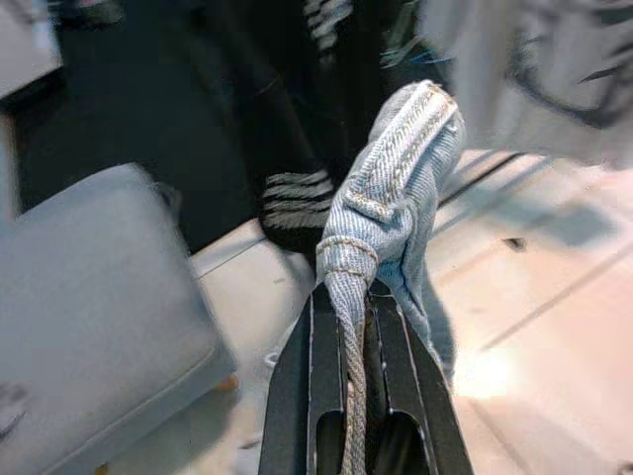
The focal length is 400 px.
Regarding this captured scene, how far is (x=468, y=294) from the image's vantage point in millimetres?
906

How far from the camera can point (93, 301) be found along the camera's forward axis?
2.318 ft

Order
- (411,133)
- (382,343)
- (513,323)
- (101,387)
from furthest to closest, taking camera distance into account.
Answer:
(513,323)
(101,387)
(411,133)
(382,343)

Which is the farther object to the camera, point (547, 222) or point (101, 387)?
point (547, 222)

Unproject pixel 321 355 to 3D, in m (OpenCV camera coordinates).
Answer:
(0.000, 0.023, 0.074)

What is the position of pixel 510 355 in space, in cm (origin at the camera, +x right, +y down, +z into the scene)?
(39.2, 25.4, 82.4)

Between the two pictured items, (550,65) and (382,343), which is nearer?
(382,343)

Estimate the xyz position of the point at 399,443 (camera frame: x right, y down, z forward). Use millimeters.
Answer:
(13, 36, 67)

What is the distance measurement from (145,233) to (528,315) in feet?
2.67

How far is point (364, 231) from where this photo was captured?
3.76 inches

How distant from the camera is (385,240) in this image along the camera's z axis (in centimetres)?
9.8

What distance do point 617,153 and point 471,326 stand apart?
43.9 cm

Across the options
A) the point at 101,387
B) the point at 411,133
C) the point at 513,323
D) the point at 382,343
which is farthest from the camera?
the point at 513,323

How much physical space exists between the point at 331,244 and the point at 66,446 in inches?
28.67

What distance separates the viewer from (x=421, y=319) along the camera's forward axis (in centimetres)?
11.6

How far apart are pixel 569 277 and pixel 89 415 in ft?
3.15

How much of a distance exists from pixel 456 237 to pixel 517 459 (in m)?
0.48

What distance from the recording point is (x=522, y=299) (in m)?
0.88

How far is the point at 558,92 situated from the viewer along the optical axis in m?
0.74

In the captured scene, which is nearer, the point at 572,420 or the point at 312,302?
the point at 312,302

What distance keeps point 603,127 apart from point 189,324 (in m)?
0.82

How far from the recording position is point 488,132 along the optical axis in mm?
924

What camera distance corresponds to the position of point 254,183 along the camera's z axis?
40.8 centimetres
